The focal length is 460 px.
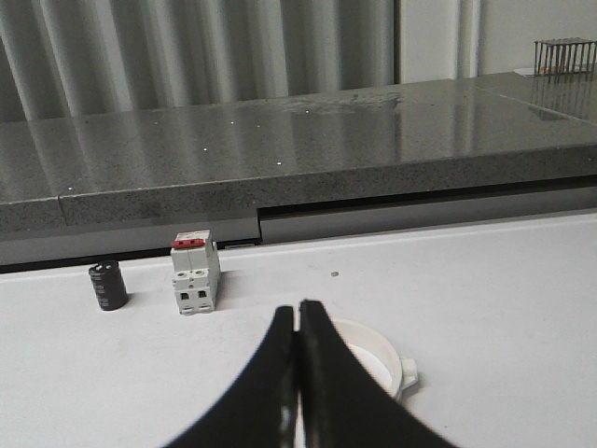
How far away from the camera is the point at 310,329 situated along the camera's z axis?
0.318 feet

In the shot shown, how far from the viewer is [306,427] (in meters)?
0.098

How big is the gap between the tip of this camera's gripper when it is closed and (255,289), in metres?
0.397

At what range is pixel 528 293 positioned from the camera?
456mm

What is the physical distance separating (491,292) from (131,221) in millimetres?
424

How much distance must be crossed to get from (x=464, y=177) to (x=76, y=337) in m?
0.470

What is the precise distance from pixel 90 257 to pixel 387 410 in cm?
60.1

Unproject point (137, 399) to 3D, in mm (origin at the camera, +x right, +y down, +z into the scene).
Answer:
(-127, 150, 372)

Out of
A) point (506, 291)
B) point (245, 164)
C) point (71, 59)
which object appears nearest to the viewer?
point (506, 291)

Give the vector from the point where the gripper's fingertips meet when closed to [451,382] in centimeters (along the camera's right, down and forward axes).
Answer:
(11.8, 9.9, 24.2)

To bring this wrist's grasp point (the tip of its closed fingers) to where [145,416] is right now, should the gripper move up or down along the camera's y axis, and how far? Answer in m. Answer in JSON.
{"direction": "down", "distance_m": 0.124}

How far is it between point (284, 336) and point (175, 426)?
0.975 ft

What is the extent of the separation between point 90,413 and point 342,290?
0.257 m

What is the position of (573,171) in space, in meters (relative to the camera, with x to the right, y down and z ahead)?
(0.346, -0.052, 0.577)

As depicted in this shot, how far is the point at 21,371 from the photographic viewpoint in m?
0.417

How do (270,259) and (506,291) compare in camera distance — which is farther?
(270,259)

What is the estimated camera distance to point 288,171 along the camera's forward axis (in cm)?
57.2

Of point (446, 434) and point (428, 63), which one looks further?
point (428, 63)

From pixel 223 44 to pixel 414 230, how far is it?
671 mm

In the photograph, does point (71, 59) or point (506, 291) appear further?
point (71, 59)

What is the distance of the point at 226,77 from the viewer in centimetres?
106.8

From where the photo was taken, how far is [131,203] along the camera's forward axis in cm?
55.8

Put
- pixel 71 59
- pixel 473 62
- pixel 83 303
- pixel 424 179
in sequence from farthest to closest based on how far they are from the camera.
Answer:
pixel 473 62 → pixel 71 59 → pixel 424 179 → pixel 83 303

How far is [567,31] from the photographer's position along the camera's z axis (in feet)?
3.700

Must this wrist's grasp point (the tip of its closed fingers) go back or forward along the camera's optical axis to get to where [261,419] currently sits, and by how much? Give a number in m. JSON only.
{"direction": "back", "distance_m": 0.049}

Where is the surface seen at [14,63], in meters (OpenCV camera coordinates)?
(-0.626, -0.332, 1.032)

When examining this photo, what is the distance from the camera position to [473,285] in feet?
1.563
